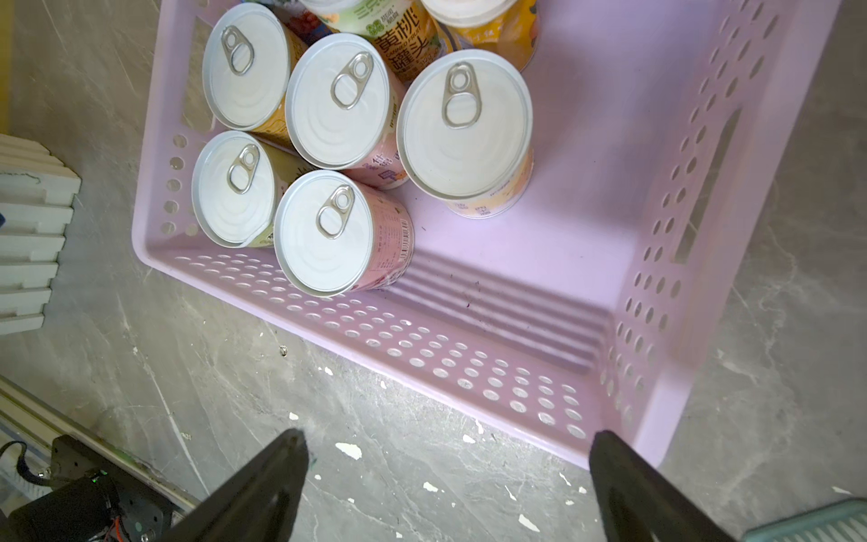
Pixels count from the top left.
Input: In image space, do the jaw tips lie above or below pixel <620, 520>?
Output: Above.
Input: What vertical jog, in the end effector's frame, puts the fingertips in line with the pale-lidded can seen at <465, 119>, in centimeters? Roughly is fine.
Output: 8 centimeters up.
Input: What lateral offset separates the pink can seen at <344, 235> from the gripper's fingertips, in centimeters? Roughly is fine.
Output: 6 centimeters left.
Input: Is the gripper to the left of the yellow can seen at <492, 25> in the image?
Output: Yep.
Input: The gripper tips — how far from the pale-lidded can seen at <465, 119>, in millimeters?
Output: Approximately 148 millimeters.
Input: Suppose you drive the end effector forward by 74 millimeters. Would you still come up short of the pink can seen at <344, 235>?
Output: Yep.
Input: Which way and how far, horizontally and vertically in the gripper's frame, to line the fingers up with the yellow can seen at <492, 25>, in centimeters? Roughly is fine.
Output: 3 centimeters right, then 12 centimeters up.
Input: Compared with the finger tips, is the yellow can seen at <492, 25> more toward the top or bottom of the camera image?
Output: Top.
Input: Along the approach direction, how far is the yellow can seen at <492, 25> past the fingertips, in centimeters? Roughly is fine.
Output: Approximately 13 centimeters.
